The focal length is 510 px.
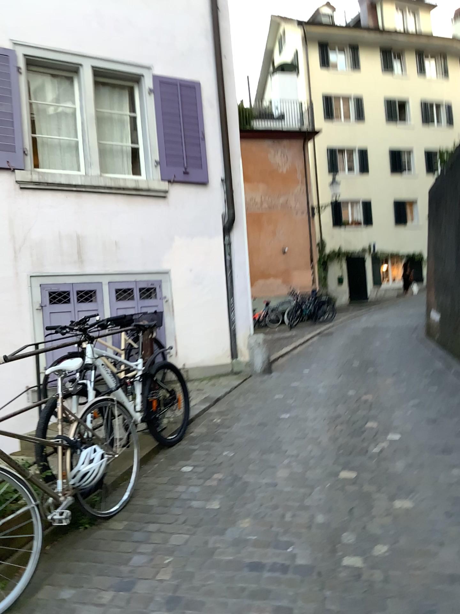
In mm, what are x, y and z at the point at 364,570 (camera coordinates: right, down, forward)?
(606, 1212, 2293)

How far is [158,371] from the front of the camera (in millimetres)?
4156

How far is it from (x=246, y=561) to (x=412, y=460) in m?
1.61

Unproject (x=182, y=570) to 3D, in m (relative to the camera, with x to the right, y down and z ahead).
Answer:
(-0.22, 1.25, 2.37)

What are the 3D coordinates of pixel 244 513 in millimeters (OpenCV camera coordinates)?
(88, 1212, 2912)

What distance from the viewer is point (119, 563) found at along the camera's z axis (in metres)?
2.45

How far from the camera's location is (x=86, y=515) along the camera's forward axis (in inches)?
113

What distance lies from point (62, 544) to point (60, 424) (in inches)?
25.4

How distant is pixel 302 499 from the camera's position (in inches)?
120

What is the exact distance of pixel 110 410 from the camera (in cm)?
321

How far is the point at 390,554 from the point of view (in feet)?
7.93

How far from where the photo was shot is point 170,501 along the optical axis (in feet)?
10.2

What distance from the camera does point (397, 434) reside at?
405 centimetres

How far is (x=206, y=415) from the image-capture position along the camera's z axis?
193 inches
